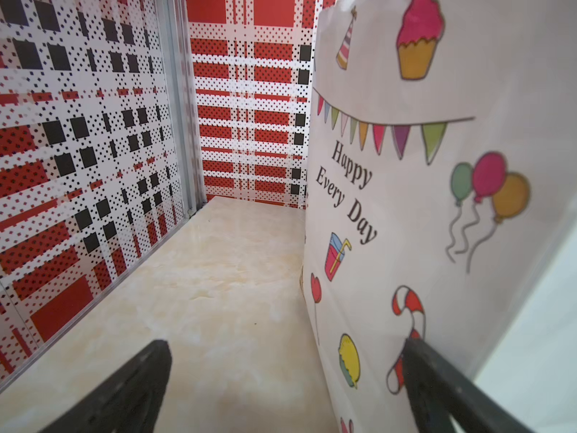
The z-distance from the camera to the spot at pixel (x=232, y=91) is 0.45 m.
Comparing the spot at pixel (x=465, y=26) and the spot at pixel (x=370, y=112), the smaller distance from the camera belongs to the spot at pixel (x=465, y=26).
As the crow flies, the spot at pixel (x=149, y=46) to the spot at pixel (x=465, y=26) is 0.45 m.
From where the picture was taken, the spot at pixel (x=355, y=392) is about 0.15 m away.
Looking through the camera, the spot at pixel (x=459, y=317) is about 0.08 m away.
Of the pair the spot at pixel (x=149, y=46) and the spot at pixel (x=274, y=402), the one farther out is the spot at pixel (x=149, y=46).
